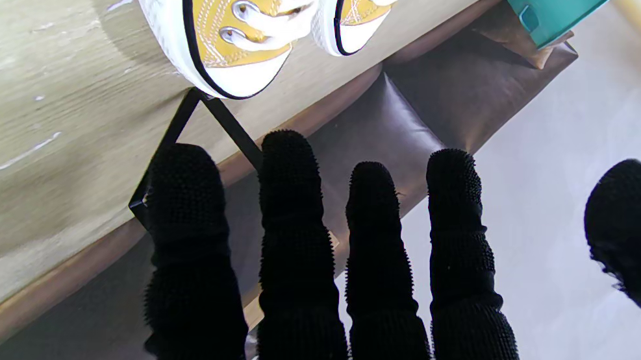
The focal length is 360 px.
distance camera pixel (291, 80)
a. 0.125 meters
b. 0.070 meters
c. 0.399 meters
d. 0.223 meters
c
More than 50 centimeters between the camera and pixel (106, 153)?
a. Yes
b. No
b
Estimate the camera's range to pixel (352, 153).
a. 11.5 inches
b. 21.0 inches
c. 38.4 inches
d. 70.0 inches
b
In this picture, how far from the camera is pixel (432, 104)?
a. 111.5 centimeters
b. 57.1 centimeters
b
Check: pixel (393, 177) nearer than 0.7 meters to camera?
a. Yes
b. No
a
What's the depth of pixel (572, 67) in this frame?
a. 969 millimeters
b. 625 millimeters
b
